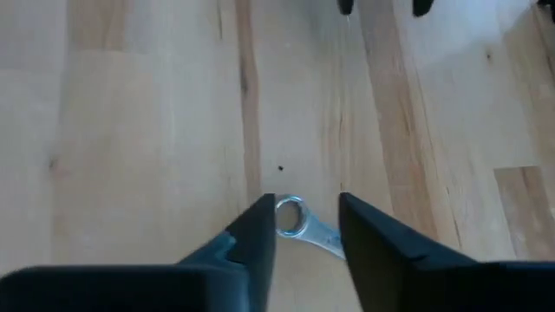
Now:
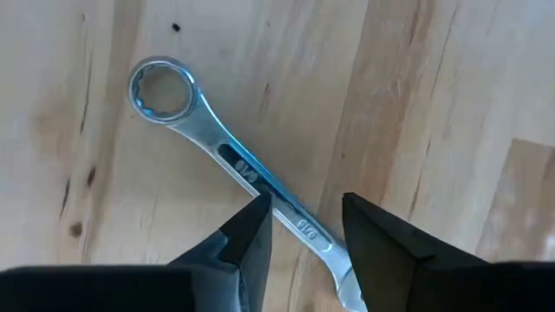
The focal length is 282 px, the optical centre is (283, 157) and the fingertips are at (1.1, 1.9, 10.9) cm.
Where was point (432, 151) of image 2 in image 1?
[451, 194]
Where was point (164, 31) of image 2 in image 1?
[274, 172]
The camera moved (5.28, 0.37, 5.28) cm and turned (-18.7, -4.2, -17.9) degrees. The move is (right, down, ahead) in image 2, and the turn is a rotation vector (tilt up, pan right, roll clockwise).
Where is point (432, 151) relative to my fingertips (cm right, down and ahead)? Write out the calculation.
In image 1: (451, 194)
Lens distortion: small
Without the rotation = (451, 194) rotated by (18.7, 4.2, 17.9) degrees = (470, 157)
Disparity in x = 470 - 432 = 38 px
Pixels from centre = 470 - 283 = 187 px
Depth = (focal length × move right - pixels from centre × move ahead) / disparity = (282 × 5.28 - 187 × 5.28) / 38 = (1488.96 - 987.36) / 38 = 501.6 / 38 = 13.2 cm
Right of the camera = (x - centre x) × depth / focal length = (432 - 283) × 13.2 / 282 = 7.0 cm
Down from the camera = (y - centre y) × depth / focal length = (151 - 157) × 13.2 / 282 = -0.3 cm
Offset = (right, down, depth) - fingertips = (7.0, -0.3, 13.2) - (1.1, 1.9, 10.9) = (5.9, -2.2, 2.3) cm
Between the fingers? no
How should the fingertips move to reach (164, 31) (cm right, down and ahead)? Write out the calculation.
In image 1: (274, 172)
Lens distortion: small
Without the rotation = (274, 172) rotated by (18.7, 4.2, 17.9) degrees = (305, 79)
Disparity in x = 305 - 164 = 141 px
Pixels from centre = 305 - 283 = 22 px
Depth = (focal length × move right - pixels from centre × move ahead) / disparity = (282 × 5.28 - 22 × 5.28) / 141 = (1488.96 - 116.16) / 141 = 1372.8 / 141 = 9.7 cm
Right of the camera = (x - centre x) × depth / focal length = (164 - 283) × 9.7 / 282 = -4.1 cm
Down from the camera = (y - centre y) × depth / focal length = (31 - 157) × 9.7 / 282 = -4.3 cm
Offset = (right, down, depth) - fingertips = (-4.1, -4.3, 9.7) - (1.1, 1.9, 10.9) = (-5.2, -6.2, -1.2) cm
Between the fingers? no
